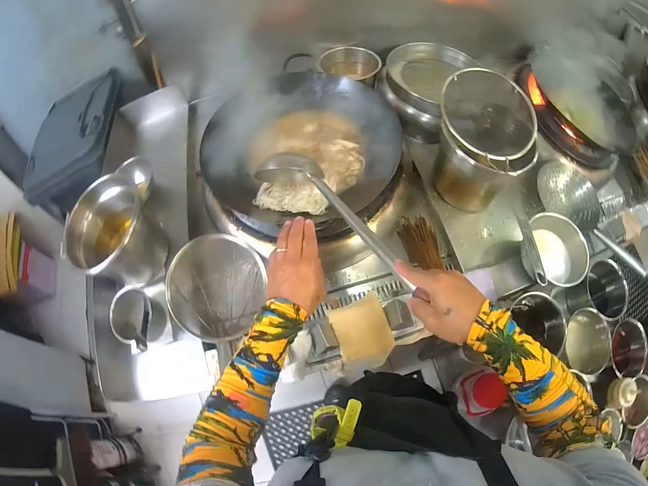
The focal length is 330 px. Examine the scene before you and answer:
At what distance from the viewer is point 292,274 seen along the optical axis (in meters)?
0.46

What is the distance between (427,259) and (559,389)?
1.393ft

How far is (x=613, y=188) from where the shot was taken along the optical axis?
84.2 centimetres

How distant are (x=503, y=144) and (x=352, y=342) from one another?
544mm

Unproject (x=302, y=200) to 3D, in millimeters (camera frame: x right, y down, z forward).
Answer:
(-43, -85, 653)

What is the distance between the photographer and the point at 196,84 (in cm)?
91.5

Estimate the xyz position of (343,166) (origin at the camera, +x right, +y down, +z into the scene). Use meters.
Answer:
(0.043, -0.171, 0.719)

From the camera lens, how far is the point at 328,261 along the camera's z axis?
0.75 meters

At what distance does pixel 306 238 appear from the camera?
49.7 centimetres

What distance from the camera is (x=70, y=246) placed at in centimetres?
60.5

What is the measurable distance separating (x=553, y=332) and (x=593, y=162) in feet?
1.95

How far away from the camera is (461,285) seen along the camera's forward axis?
0.34 metres

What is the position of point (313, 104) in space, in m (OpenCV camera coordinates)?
(-0.032, -0.352, 0.778)

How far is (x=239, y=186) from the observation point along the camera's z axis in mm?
661

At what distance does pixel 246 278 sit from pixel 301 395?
87.1 centimetres

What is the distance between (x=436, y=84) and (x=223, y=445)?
1007 mm

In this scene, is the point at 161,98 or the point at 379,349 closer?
the point at 379,349

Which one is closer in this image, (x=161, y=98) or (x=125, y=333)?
(x=125, y=333)

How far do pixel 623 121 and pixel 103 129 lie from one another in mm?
1777

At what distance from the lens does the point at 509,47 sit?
3.088ft
